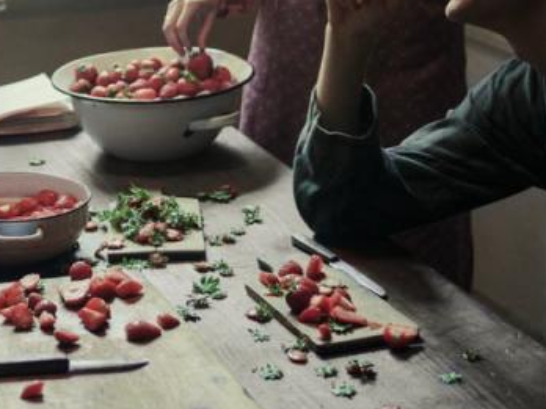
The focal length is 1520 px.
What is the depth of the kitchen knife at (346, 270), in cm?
183.1
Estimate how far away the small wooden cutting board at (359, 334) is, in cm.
164.2
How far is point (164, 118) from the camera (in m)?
2.199
